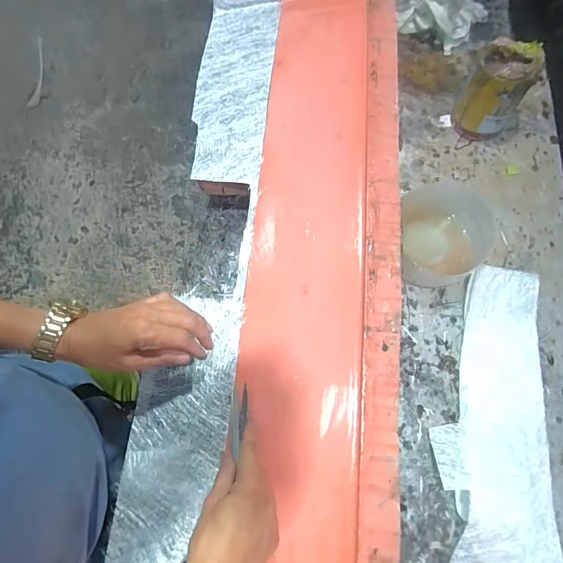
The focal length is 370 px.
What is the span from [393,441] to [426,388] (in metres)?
0.190

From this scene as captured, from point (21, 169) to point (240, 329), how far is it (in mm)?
1448

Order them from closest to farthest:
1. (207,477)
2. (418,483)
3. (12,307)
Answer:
(12,307)
(207,477)
(418,483)

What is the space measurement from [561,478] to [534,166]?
540 millimetres

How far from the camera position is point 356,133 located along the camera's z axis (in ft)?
1.744

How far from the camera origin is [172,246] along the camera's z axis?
140.2cm

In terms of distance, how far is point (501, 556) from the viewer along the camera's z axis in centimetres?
47.7

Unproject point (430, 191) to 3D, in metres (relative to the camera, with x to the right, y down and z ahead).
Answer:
(0.255, -0.153, 0.632)

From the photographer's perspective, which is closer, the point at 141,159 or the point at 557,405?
the point at 557,405

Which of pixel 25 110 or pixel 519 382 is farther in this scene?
pixel 25 110

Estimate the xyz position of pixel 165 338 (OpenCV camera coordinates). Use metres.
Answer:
(-0.117, 0.058, 0.376)

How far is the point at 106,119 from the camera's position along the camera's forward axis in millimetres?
1517

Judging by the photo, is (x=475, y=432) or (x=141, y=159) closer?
(x=475, y=432)

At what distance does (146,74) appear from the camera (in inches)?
62.70

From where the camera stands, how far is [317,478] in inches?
15.83

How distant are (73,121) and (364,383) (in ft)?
5.213

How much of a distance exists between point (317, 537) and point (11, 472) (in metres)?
0.291

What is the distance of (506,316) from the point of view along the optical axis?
597 millimetres

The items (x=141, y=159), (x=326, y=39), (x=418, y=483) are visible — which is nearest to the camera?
(x=418, y=483)

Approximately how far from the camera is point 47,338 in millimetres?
354

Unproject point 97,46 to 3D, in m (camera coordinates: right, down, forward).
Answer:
(-0.781, -0.995, 1.572)

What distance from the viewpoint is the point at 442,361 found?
594mm

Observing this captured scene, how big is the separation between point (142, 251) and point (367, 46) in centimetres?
109.0
